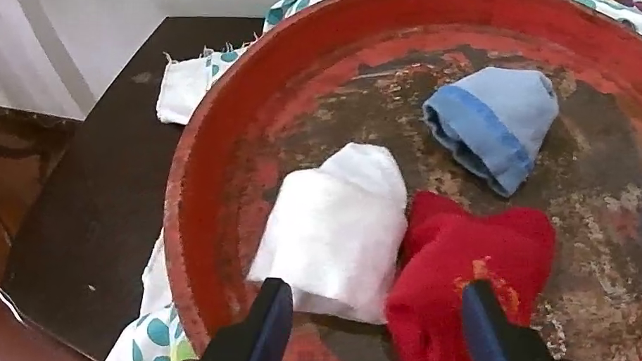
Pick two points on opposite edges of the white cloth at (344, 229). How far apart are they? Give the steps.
Actual span ~ 5.6 cm
Edges: (271, 212), (400, 242)
Apparent span = sqrt((400 - 271)**2 + (242 - 212)**2) = 132 px
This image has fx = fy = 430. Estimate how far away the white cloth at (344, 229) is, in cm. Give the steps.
Distance from the camera = focal length * actual span / apparent span = 430 * 5.6 / 132 = 18.2 cm
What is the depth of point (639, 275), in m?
0.193
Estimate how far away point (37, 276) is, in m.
0.349
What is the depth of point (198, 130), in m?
0.209
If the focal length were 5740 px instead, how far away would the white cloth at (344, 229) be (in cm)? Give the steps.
Distance from the camera = focal length * actual span / apparent span = 5740 * 5.6 / 132 = 243.5 cm
